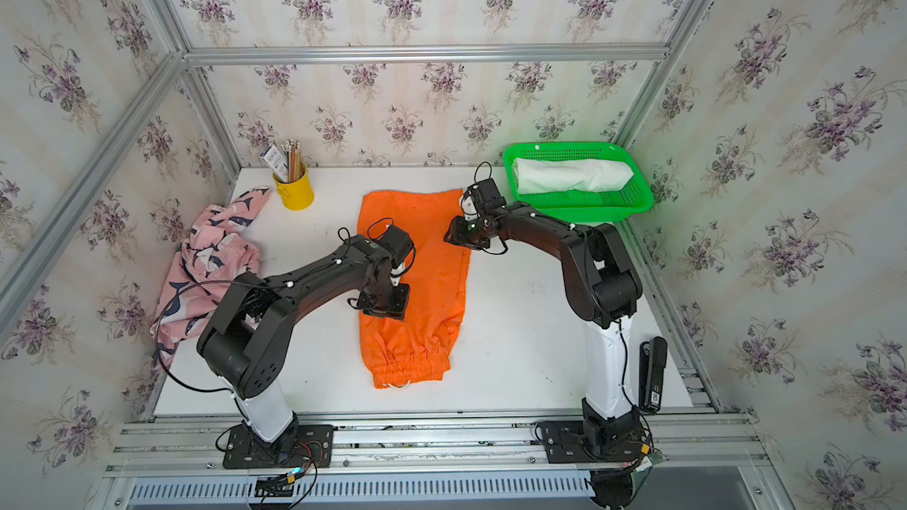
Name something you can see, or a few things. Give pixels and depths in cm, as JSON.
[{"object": "white shorts", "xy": [529, 175], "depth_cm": 112.7}, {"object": "yellow pencil cup", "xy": [297, 195], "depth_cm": 106.5}]
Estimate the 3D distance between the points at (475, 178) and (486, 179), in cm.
2.6
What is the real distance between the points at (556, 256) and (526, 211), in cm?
13.7
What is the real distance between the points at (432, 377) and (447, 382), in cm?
4.0
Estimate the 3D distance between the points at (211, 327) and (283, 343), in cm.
9.5
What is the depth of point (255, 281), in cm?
49.8
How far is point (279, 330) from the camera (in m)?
0.452
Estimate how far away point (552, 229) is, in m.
0.638
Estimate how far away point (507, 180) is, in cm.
110.2
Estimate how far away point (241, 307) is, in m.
0.473
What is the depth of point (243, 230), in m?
1.059
